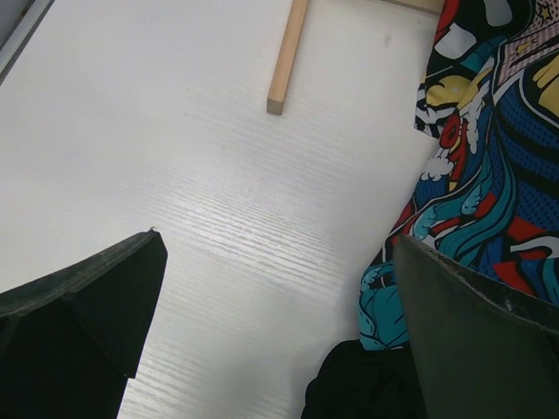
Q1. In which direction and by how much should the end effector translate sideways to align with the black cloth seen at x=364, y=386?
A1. That's 1.9 in to the right.

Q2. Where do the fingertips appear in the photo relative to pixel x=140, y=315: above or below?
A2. The fingertips appear above pixel x=140, y=315 in the photo.

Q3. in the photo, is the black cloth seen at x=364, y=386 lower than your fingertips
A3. Yes.

